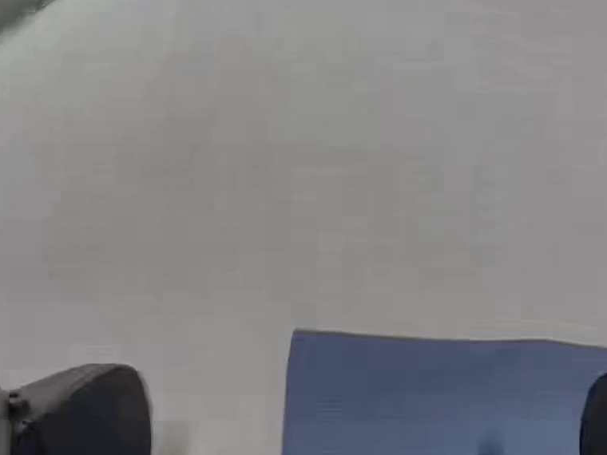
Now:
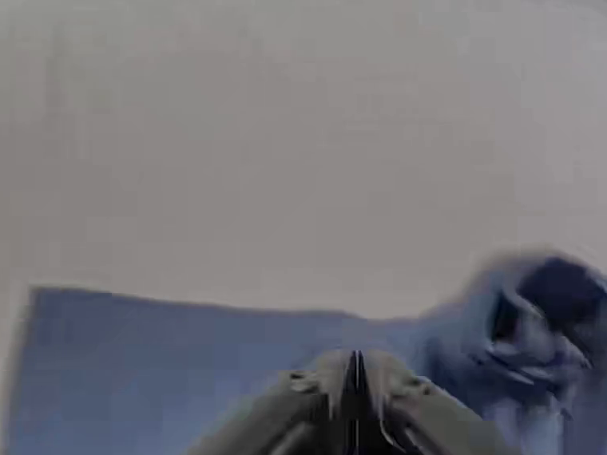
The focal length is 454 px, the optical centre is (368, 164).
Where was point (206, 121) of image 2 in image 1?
out of view
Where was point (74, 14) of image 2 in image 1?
[288, 139]
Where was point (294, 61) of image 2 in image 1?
out of view
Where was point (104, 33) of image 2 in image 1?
[366, 206]
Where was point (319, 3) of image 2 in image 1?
out of view
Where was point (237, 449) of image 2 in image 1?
on the gripper
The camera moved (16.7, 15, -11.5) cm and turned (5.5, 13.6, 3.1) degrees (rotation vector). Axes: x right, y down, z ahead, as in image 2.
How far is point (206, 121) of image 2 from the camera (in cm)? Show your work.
Same point in image 1: out of view, so can't triangulate
Depth by eye: about 25.5 cm
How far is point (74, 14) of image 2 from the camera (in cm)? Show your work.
Same point in image 1: (288, 139)
Lens distortion: too large to triangulate
Depth by eye: about 34.5 cm
